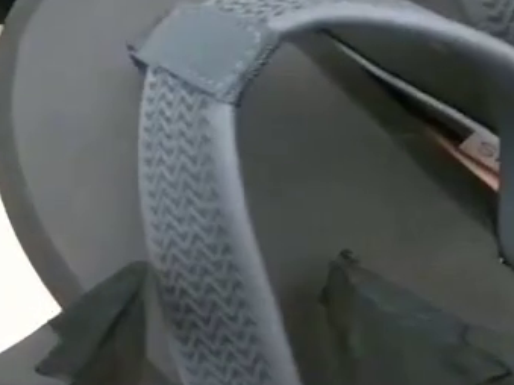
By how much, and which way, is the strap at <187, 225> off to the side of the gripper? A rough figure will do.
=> 1 cm to the left to line up with the strap at <187, 225>.
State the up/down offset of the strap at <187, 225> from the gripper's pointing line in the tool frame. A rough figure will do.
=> 2 cm up in the tool frame.
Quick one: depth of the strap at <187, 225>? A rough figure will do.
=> That's 9 cm.
